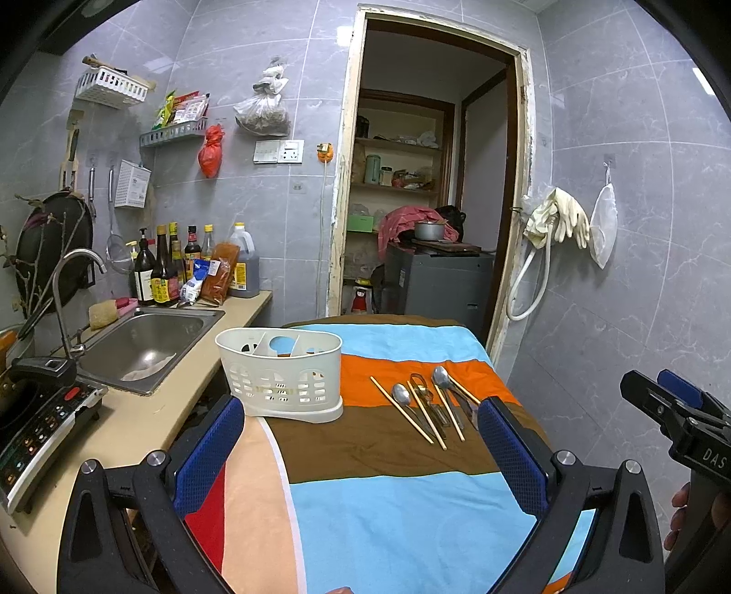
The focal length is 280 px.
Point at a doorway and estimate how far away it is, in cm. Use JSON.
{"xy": [430, 183], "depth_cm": 208.4}
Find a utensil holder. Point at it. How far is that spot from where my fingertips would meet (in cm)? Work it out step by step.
Where the fingertips would meet: pixel (360, 391), depth: about 13.1 cm
Utensil holder: pixel (280, 382), depth: about 36.8 cm
Forward = object depth - fingertip depth = 36.8 - 13.1 = 23.7 cm
Right of the fingertips: about -11.1 cm
Down from the fingertips: about 5.2 cm
Total distance = sqrt(forward^2 + right^2 + down^2) = sqrt(23.7^2 + (-11.1)^2 + 5.2^2) = 26.7 cm
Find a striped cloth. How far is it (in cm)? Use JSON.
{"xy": [389, 526], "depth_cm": 24.2}
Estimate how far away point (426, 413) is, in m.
0.435
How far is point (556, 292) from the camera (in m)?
0.891
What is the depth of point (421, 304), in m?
1.433
